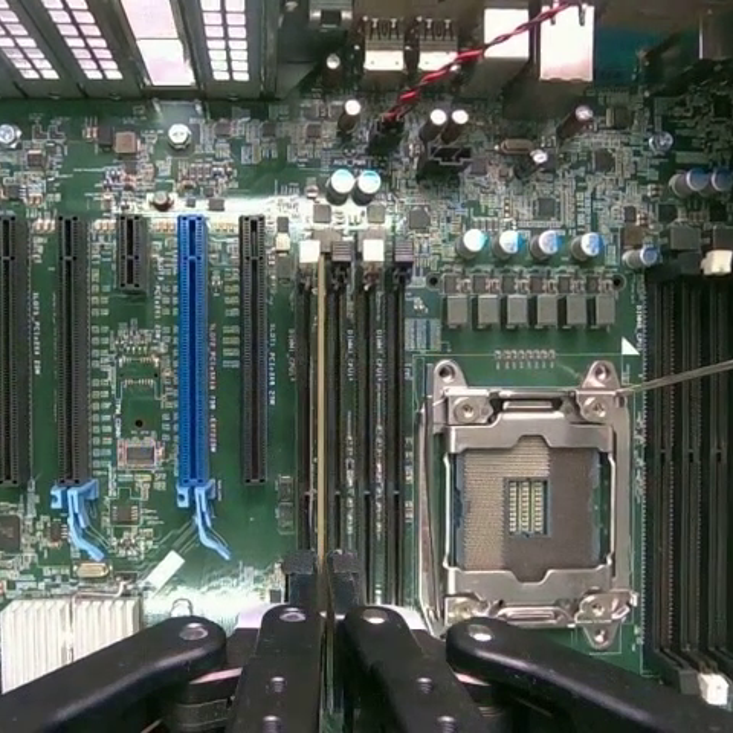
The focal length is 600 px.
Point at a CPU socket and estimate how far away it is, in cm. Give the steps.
Pixel: (523, 469)
Edges: (417, 504), (629, 504)
Size in pixels = 629 - 417 = 212 px
Physical size ~ 7.6 cm
Depth = focal length * physical size / size in pixels = 600 * 7.6 / 212 = 21.5 cm
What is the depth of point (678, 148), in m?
0.21
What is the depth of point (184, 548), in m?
0.21
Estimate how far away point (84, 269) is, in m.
0.20
